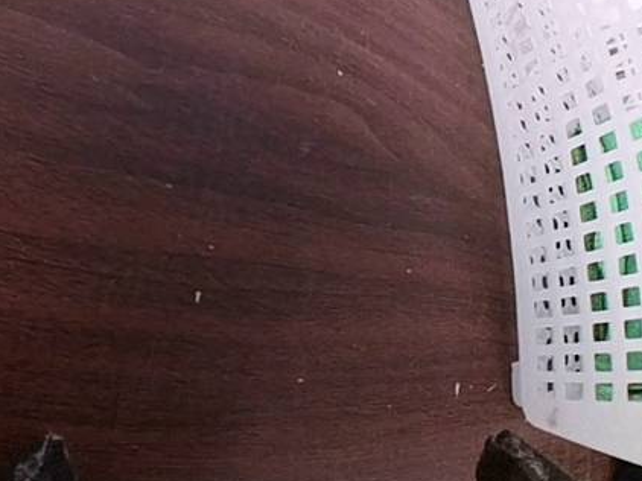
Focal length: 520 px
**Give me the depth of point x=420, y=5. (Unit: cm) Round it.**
21

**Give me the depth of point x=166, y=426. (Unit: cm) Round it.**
11

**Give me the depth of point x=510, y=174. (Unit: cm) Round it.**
21

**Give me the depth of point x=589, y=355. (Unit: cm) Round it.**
16

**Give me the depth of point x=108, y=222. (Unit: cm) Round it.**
11

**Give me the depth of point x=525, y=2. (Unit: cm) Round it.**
19

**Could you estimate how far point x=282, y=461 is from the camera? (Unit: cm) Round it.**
13

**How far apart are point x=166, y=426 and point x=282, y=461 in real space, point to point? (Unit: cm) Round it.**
4

